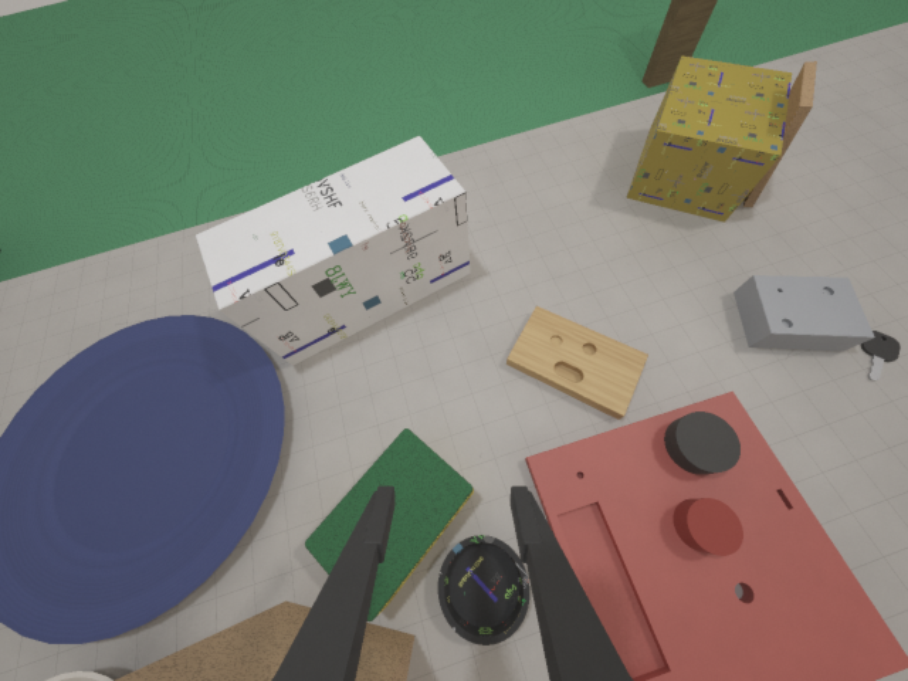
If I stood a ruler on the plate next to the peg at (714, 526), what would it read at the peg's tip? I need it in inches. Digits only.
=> 0.8
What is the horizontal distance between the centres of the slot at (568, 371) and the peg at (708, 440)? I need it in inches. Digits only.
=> 4.2
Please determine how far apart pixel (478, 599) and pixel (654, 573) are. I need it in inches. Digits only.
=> 4.7
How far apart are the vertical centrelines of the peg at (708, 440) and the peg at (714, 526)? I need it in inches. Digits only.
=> 2.2
